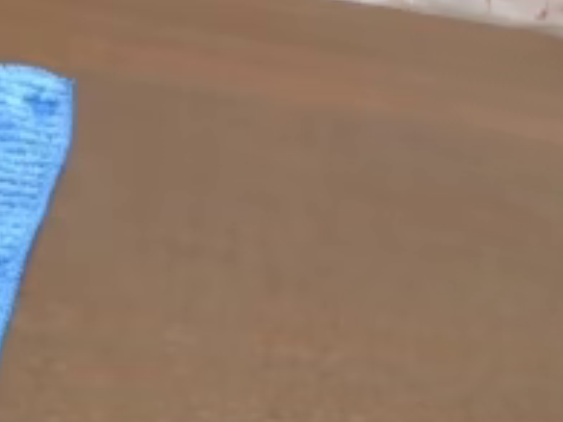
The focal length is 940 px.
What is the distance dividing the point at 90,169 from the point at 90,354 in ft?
0.360

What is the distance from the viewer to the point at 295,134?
1.553ft

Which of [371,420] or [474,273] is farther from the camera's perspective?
[474,273]

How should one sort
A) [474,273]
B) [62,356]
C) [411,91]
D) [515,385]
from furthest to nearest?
[411,91] > [474,273] > [515,385] > [62,356]

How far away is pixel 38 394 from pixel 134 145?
0.506 ft

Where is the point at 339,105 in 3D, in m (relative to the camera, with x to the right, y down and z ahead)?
(0.031, -0.058, 0.507)

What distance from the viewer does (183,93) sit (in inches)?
18.99

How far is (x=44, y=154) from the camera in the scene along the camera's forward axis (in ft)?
1.345

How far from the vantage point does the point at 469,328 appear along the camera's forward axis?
0.385 m

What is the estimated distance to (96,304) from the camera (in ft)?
1.147

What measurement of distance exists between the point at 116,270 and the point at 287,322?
6.8cm

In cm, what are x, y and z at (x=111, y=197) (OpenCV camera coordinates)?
(-7.3, -0.6, 40.2)

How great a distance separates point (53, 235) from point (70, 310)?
4.2cm

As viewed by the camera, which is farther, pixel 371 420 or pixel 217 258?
pixel 217 258

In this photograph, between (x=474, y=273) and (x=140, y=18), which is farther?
(x=140, y=18)

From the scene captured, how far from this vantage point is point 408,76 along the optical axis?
54.9cm

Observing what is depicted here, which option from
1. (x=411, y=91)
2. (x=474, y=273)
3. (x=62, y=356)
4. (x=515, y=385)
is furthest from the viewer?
(x=411, y=91)

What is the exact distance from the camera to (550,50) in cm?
61.8

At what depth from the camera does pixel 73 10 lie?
1.750 feet

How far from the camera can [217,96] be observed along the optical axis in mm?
487

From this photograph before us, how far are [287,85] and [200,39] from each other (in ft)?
0.204

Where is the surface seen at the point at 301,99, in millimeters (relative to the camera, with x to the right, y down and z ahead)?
(10, -60, 501)

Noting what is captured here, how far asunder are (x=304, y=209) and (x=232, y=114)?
0.260 ft
